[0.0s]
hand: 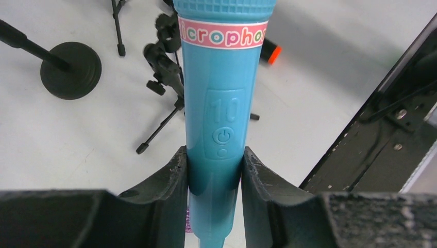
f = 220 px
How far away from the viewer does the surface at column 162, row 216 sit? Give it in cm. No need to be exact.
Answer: 6 cm.
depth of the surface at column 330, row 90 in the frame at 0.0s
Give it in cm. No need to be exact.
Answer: 39 cm.
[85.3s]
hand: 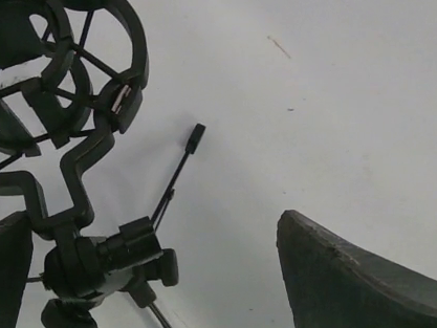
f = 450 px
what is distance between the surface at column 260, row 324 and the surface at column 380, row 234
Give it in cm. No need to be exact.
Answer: 11 cm.
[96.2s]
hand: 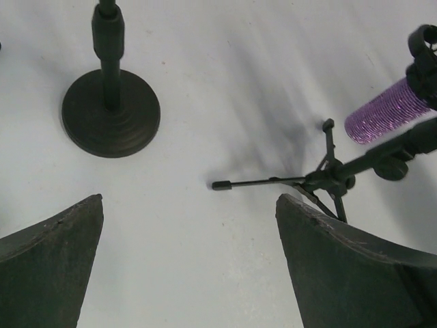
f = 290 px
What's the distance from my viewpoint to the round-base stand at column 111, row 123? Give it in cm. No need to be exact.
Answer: 31 cm.
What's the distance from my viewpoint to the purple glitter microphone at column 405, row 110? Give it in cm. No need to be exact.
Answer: 28 cm.
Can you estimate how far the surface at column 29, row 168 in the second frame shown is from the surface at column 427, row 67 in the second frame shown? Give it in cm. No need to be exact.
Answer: 31 cm.
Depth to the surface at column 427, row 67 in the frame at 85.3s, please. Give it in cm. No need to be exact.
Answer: 37 cm.
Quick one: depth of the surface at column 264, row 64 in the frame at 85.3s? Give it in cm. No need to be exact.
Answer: 36 cm.
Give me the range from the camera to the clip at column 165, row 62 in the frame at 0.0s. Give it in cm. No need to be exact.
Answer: 21 cm.
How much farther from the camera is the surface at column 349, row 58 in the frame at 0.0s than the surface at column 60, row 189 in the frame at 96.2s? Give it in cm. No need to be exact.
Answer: 10 cm.
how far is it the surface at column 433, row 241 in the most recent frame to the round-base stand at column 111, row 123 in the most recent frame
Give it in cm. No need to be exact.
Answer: 44 cm.
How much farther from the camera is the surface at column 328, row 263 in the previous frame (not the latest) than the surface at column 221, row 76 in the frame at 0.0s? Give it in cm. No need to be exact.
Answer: 2 cm.
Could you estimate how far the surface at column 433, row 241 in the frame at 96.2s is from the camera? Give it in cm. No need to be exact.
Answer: 41 cm.
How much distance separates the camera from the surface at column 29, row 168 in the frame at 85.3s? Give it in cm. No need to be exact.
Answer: 32 cm.
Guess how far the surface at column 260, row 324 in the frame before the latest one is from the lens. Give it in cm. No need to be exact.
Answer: 31 cm.
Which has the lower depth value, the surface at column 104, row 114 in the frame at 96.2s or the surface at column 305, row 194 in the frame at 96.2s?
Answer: The surface at column 104, row 114 in the frame at 96.2s.
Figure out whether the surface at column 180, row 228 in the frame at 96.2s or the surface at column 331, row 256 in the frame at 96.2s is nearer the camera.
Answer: The surface at column 331, row 256 in the frame at 96.2s.
